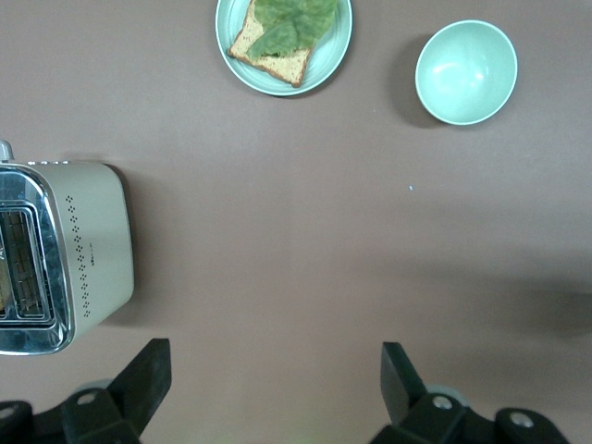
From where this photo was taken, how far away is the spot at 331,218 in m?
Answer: 0.585m
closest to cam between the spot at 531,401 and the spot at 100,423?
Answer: The spot at 100,423
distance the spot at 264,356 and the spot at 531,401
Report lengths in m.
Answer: 0.474m
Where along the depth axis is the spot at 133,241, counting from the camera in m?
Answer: 0.615m
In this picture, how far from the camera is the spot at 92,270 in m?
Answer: 0.496m
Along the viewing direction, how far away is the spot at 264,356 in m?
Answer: 0.639m
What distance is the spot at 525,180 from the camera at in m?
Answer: 0.553m
